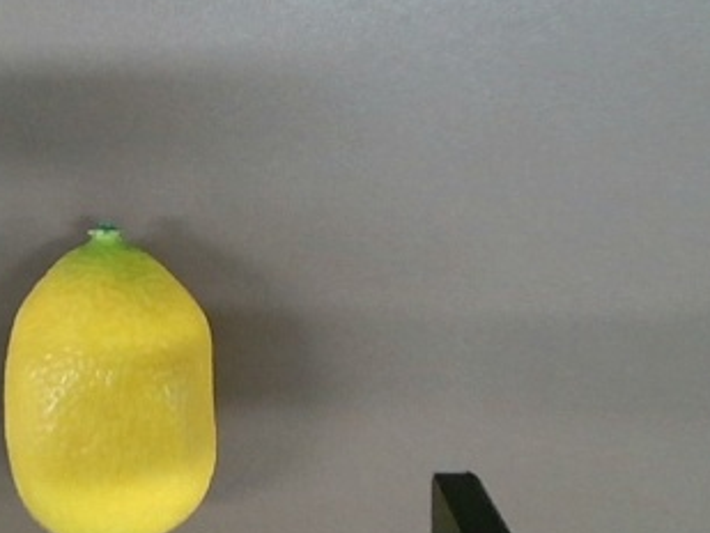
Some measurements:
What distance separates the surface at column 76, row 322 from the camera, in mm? 229 mm
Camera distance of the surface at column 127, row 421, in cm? 22.8 cm
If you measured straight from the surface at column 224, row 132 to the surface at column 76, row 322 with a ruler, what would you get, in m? 0.073 m
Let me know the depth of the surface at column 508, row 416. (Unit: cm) 30.2 cm
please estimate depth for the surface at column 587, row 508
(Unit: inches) 12.4 in
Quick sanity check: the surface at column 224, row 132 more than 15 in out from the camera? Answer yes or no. no
